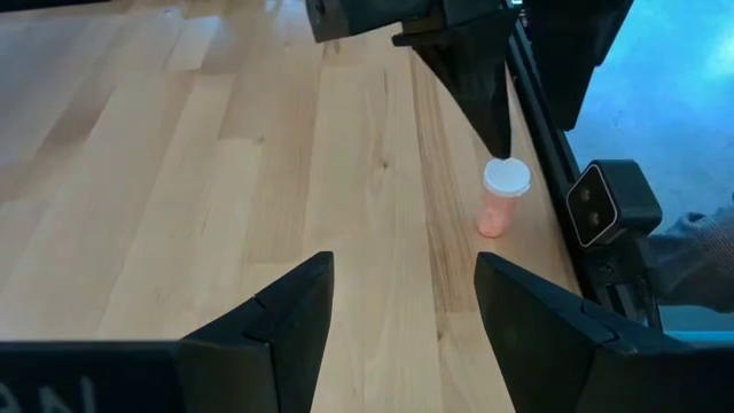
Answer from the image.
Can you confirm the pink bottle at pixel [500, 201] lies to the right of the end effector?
yep
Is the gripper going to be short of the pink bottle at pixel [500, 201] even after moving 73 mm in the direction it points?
yep
